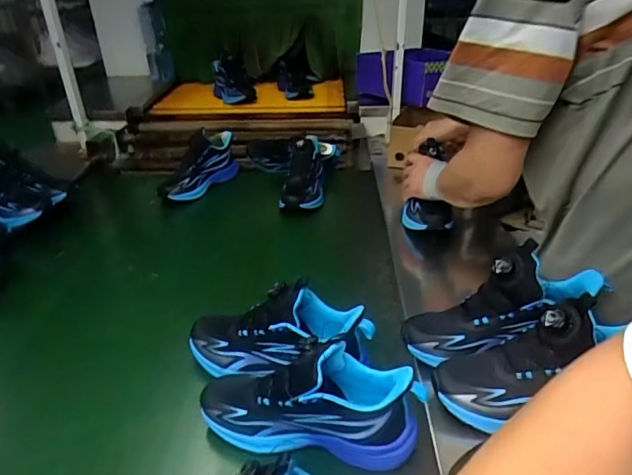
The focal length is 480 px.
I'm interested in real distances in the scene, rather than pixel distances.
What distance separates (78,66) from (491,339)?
1896 millimetres

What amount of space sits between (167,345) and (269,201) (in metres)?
0.53

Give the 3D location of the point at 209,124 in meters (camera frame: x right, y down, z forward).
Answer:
(-0.334, -0.352, 1.489)

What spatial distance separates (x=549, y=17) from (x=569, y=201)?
253mm

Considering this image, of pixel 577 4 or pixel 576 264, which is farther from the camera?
pixel 576 264

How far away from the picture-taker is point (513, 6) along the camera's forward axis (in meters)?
0.52

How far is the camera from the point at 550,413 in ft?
0.84

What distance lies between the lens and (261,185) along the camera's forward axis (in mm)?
1222

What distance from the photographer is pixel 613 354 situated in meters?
0.26

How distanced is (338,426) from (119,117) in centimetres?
117.1

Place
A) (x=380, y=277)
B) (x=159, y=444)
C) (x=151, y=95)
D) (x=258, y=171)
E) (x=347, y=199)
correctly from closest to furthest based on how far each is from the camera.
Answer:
(x=159, y=444) < (x=380, y=277) < (x=347, y=199) < (x=258, y=171) < (x=151, y=95)

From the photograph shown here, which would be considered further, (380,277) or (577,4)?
(380,277)

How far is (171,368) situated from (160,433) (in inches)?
4.42

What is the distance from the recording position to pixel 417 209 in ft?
3.00

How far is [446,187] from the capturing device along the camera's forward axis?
714 millimetres

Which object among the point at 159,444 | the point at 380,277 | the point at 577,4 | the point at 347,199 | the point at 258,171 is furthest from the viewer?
the point at 258,171

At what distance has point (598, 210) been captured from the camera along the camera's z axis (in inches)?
24.22

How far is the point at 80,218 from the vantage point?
1.15 meters

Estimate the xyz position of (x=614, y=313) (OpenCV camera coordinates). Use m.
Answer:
(0.393, 0.101, 0.627)

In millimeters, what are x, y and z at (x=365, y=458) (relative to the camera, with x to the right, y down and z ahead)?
(54, 242, 522)

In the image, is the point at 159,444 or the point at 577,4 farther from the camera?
the point at 159,444

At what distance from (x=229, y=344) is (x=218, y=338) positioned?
2.1 cm

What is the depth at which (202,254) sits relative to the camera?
1.14 m
